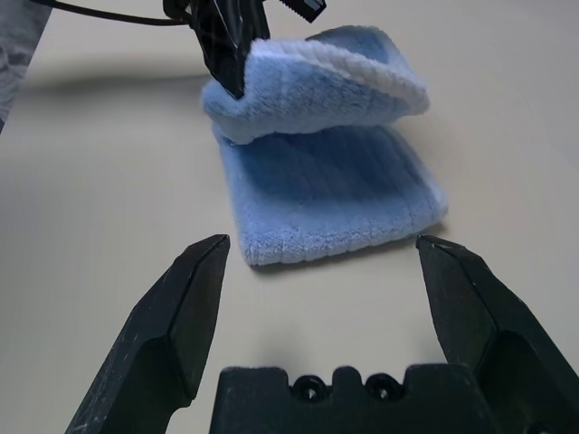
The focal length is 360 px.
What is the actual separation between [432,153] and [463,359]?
0.200 m

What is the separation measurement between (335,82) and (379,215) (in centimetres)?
8.7

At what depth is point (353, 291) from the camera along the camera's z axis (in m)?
0.194

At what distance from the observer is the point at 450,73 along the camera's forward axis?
1.097ft

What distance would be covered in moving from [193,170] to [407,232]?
0.485ft

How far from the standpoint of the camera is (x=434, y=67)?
342 millimetres

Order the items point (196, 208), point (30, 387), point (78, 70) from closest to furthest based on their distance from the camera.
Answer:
point (30, 387) → point (196, 208) → point (78, 70)

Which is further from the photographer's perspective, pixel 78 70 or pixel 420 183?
pixel 78 70

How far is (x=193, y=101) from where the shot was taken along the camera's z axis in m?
0.302

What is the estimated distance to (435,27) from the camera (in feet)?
1.327

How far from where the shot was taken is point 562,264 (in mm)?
198

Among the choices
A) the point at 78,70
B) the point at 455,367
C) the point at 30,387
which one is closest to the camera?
the point at 455,367

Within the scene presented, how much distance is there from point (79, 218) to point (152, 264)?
0.062 meters

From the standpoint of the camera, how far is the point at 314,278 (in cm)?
20.0

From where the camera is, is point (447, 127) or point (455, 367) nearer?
point (455, 367)

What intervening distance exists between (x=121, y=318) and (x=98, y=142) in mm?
147

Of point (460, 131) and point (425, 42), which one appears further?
point (425, 42)

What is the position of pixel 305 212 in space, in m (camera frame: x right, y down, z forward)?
(0.013, -0.003, 0.215)

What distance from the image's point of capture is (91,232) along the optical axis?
0.213 m

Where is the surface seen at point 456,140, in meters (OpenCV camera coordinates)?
(0.130, -0.058, 0.268)

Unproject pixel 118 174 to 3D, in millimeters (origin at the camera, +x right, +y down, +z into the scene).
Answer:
(-114, -29, 243)

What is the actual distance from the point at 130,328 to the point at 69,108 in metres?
0.281

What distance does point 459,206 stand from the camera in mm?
225
